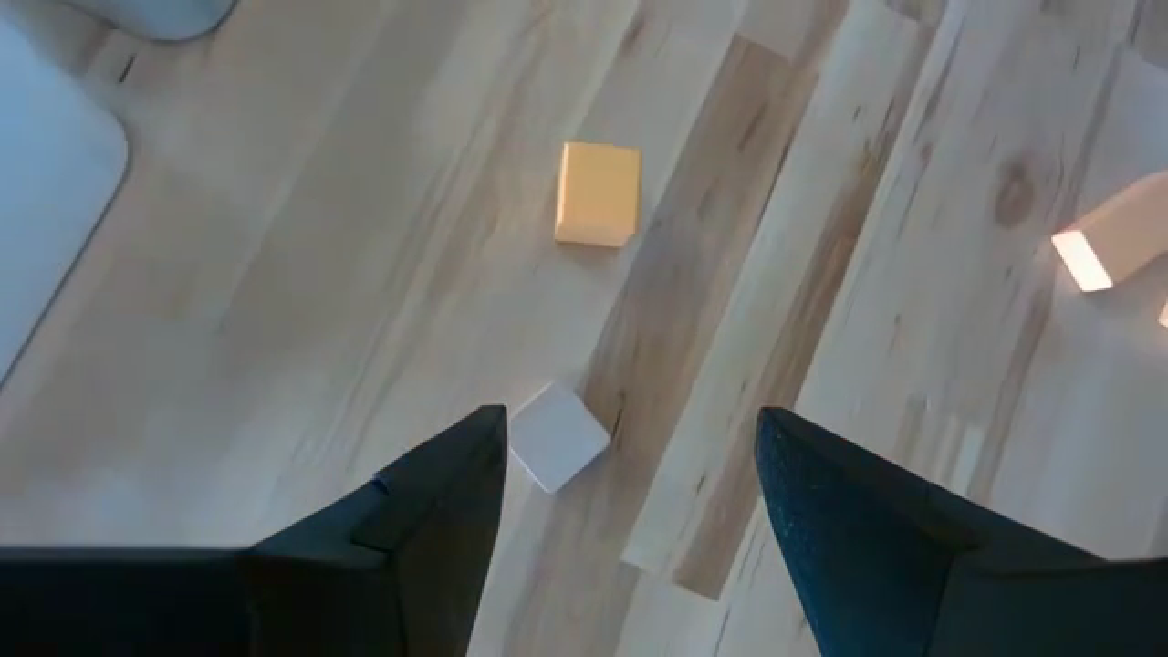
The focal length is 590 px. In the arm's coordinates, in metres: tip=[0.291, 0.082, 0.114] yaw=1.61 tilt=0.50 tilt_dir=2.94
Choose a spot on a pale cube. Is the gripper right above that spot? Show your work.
Pale cube: at (555, 438)
Where the gripper would land: (584, 426)
Error right in the picture ≈ -0.010 m
Error up in the picture ≈ -0.005 m
Picture right, in the arm's axes = (cos(yaw), sin(yaw)) = (cos(1.61), sin(1.61)) = (-0.039, 0.999)
Picture up, in the arm's axes = (-sin(yaw), cos(yaw)) = (-0.999, -0.039)
Move = error right * picture right + error up * picture up = -0.010 * (-0.039, 0.999) + (-0.005) * (-0.999, -0.039) = (0.005, -0.010) m
Target = tip + move = (0.291, 0.082) + (0.005, -0.010) = (0.296, 0.072) m
Distance to move = sqrt(0.005^2 + (-0.010)^2) = 0.011 m
Lined up (within 0.02 m)? 0.011 < 0.02, so yes
